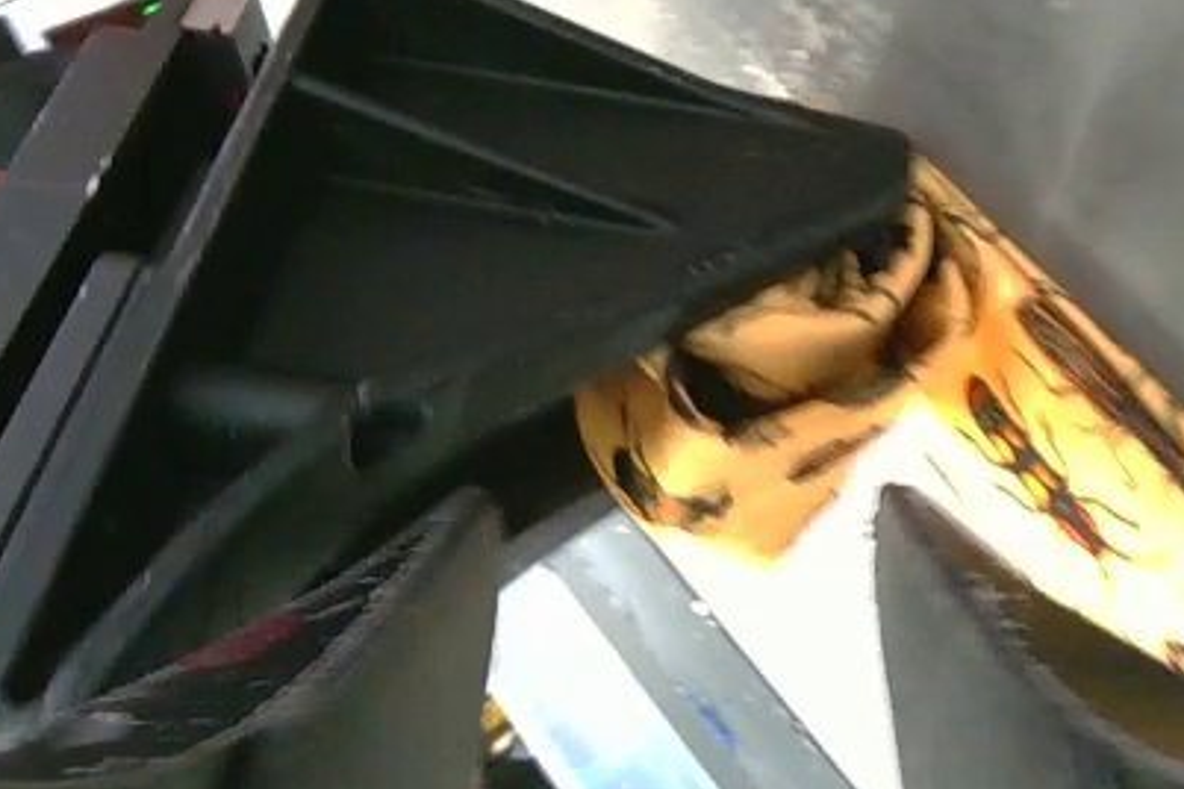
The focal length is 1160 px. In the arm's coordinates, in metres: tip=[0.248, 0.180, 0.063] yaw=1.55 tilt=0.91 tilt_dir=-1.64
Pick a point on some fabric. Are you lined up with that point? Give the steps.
Fabric: at (731, 431)
Spot straight below the gripper: (708, 496)
Offset right in the image ≈ -0.002 m
Offset up in the image ≈ 0.008 m
Image right, in the arm's axes = (cos(yaw), sin(yaw)) = (cos(1.55), sin(1.55)) = (0.021, 1.000)
Image up, in the arm's axes = (-sin(yaw), cos(yaw)) = (-1.000, 0.021)
Move = offset right · image right + offset up · image up = -0.002 · (0.021, 1.000) + 0.008 · (-1.000, 0.021) = (-0.008, -0.002) m
Target = tip + move = (0.248, 0.180) + (-0.008, -0.002) = (0.240, 0.178) m
Length of the move = √((-0.008)² + (-0.002)²) = 0.008 m
Lined up (within 0.02 m)? 0.008 < 0.02, so yes
